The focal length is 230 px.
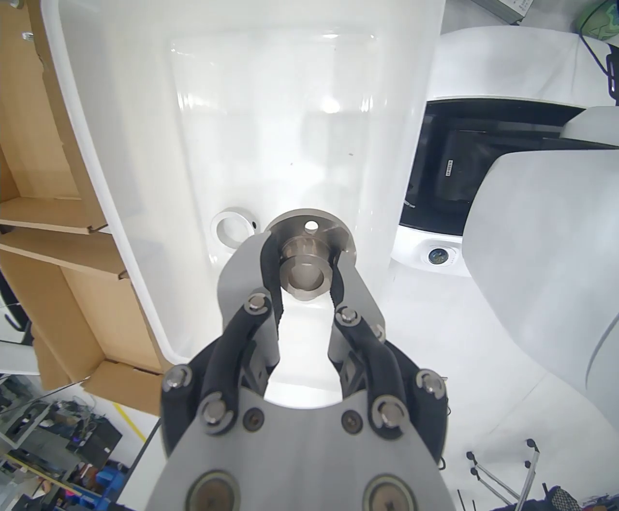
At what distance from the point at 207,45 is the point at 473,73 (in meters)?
0.519

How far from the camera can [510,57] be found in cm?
39.4

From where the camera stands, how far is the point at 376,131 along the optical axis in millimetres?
189

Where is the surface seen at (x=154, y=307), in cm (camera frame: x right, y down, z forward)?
(-13.7, 4.5, 20.9)

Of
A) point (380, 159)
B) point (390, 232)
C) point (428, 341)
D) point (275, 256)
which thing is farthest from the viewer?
point (428, 341)

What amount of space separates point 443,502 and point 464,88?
2.083 feet

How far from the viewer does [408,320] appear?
1198 mm

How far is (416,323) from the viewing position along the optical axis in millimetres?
1201

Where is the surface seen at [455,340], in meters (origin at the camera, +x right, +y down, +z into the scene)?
(0.837, 0.445, 1.225)

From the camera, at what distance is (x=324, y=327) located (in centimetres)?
29.4

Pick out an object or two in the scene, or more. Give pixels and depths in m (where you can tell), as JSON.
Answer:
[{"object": "clear plastic tray", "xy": [135, 145]}, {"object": "flanged metal bushing", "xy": [310, 229], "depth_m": 0.127}]

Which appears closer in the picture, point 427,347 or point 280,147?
point 280,147

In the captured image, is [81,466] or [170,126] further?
[81,466]

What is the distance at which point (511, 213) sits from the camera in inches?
7.93

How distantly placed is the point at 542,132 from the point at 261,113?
59.6 cm

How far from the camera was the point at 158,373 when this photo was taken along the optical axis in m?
0.441

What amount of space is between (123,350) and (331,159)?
50.1 centimetres

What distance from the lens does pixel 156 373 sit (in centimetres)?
44.1
